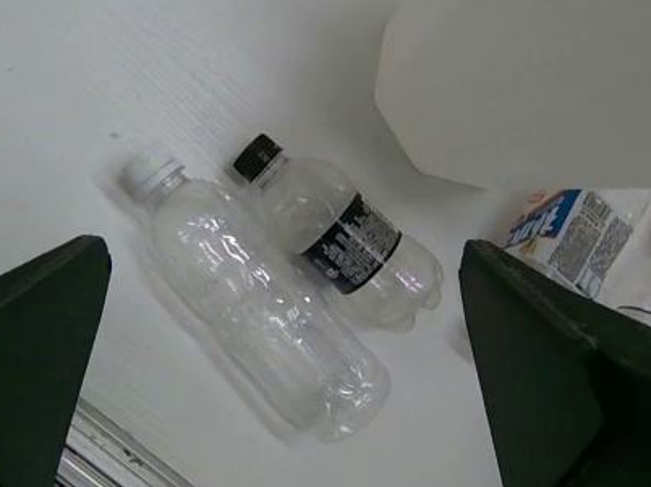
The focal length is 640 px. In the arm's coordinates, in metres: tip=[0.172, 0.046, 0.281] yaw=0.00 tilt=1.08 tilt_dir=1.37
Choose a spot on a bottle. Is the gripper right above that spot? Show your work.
Bottle: at (386, 275)
Spot straight below the gripper: (150, 269)
Gap right in the picture ≈ 0.136 m
Gap up in the picture ≈ -0.004 m
Picture right, in the arm's axes = (cos(yaw), sin(yaw)) = (cos(0.00), sin(0.00)) = (1.000, 0.000)
Picture up, in the arm's axes = (-sin(yaw), cos(yaw)) = (0.000, 1.000)
Move = gap right × picture right + gap up × picture up = 0.136 × (1.000, 0.000) + (-0.004) × (0.000, 1.000) = (0.136, -0.004) m
Target = tip + move = (0.172, 0.046) + (0.136, -0.004) = (0.308, 0.042) m
Distance to move = √(0.136² + (-0.004)²) = 0.136 m
Lined up (within 0.02 m)? 0.136 ≥ 0.02, so no
